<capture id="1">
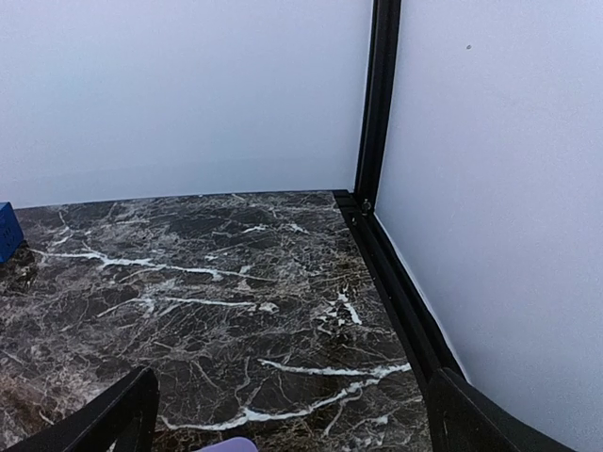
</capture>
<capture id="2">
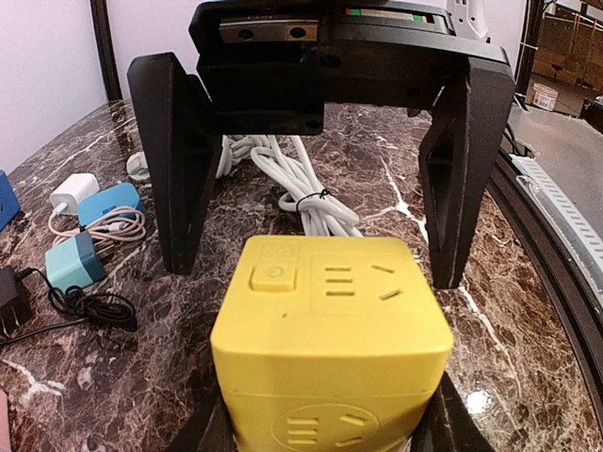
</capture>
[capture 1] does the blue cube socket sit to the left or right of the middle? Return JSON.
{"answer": "left"}
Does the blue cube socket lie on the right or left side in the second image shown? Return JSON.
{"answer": "left"}
